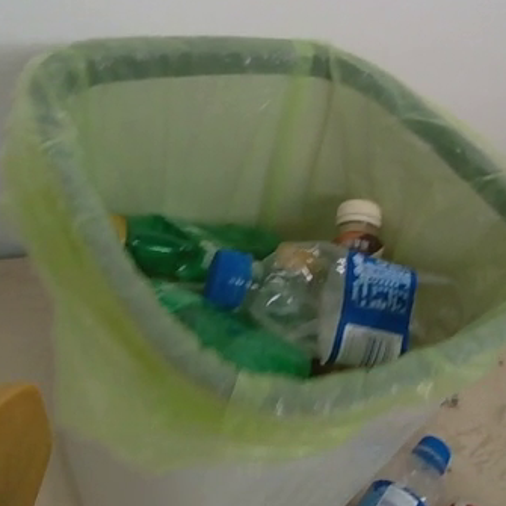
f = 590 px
**Question:** Which side of the crumpled green bottle seen at 178,246, right or left in the image, would need padding to protect it from a sideways knock against the white cap seen at 360,213?
A. right
B. left
**Answer:** A

**Question:** If a robot told to pick up whichever of the crumpled green bottle seen at 178,246 or the blue label seen at 351,305 is on the right grabbed the wrong one, which did it grab?
A. the crumpled green bottle
B. the blue label
**Answer:** A

**Question:** If I add a logo on one half, which half makes it overlap the white cap seen at 360,213, right or left?
A. left
B. right
**Answer:** B

**Question:** Bucketing x into two bins where bin 0 is the right half, which does the blue label seen at 351,305 fall in, column 1 or column 0?
A. column 0
B. column 1
**Answer:** A

